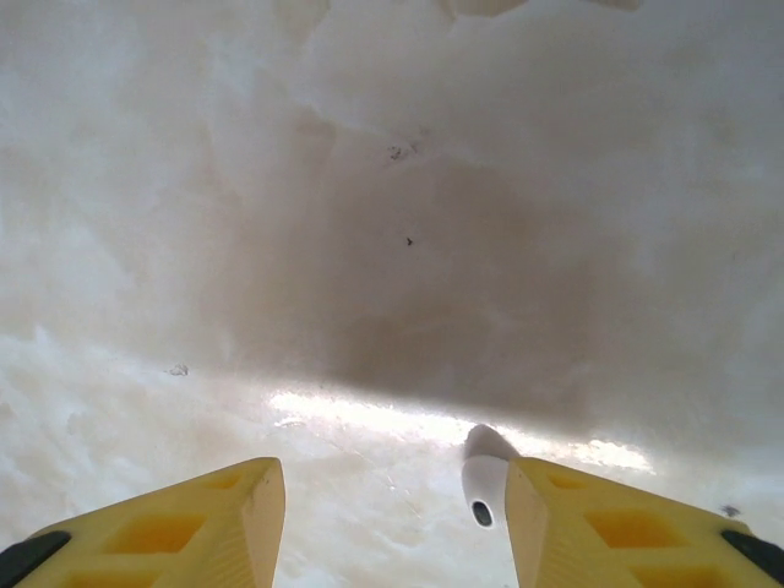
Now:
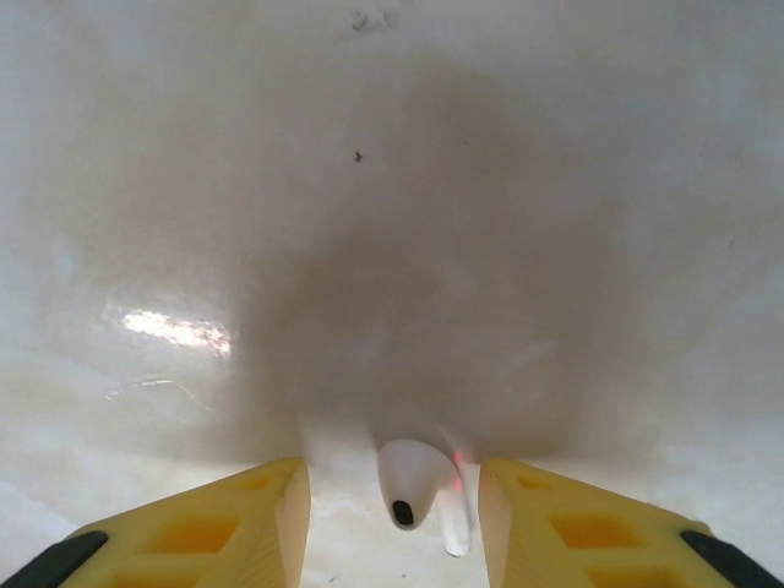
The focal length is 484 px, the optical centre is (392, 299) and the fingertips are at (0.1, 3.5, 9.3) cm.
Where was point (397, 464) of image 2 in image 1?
[478, 476]
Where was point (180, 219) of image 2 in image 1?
[295, 305]
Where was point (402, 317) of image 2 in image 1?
[462, 356]
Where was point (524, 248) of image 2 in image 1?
[549, 287]
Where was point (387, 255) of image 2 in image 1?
[441, 309]
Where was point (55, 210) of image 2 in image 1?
[218, 311]
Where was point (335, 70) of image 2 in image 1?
[384, 187]
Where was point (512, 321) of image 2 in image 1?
[553, 348]
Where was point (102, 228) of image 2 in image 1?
[247, 319]
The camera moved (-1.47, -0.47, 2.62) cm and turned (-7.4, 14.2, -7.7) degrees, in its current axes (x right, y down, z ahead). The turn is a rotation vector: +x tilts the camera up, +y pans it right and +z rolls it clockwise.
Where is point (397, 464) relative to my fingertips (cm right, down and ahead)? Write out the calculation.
Same point in image 1: (478, 476)
Lens distortion: small
Corrected for the turn = (478, 476) rotated by (7.4, -14.2, 7.7) degrees = (337, 408)
Shift in x = 337 - 397 = -60 px
Pixels from centre = 337 - 392 = -55 px
Depth = (focal length * move right - pixels from centre * move ahead) / shift = (484 * (-1.47) - (-55) * 2.62) / (-60) = (-711.48 - (-144.1)) / (-60) = -567.38 / (-60) = 9.5 cm
Right of the camera = (x - centre x) * depth / focal length = (397 - 392) * 9.5 / 484 = 0.1 cm
Down from the camera = (y - centre y) * depth / focal length = (464 - 299) * 9.5 / 484 = 3.2 cm
Offset = (right, down, depth) - fingertips = (0.1, 3.2, 9.5) - (0.1, 3.5, 9.3) = (0.0, -0.3, 0.2) cm
Between the fingers? yes
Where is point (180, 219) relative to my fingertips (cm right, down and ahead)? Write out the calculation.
Same point in image 1: (295, 305)
Lens distortion: small, but there's too little parallax to triangulate reliably
Estimated depth ≈ 8.3 cm
Right of the camera = (x - centre x) * depth / focal length = (180 - 392) * 8.3 / 484 = -3.6 cm
Down from the camera = (y - centre y) * depth / focal length = (219 - 299) * 8.3 / 484 = -1.4 cm
Offset = (right, down, depth) - fingertips = (-3.6, -1.4, 8.3) - (0.1, 3.5, 9.3) = (-3.7, -4.9, -1.0) cm
Between the fingers? no
